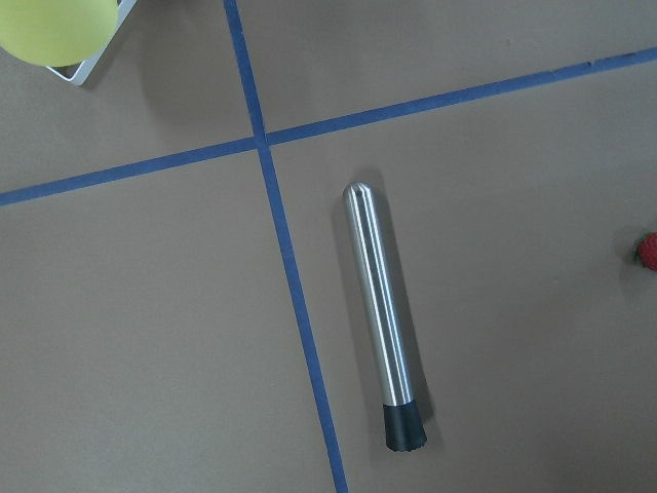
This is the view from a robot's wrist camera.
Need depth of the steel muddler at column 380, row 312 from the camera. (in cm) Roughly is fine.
Around 37 centimeters

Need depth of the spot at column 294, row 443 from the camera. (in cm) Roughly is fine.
Around 39 centimeters

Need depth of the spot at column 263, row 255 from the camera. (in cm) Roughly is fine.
Around 38 centimeters

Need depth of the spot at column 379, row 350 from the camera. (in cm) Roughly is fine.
Around 37 centimeters

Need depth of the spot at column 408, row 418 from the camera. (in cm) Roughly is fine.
Around 36 centimeters

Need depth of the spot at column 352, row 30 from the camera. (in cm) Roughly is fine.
Around 37 centimeters

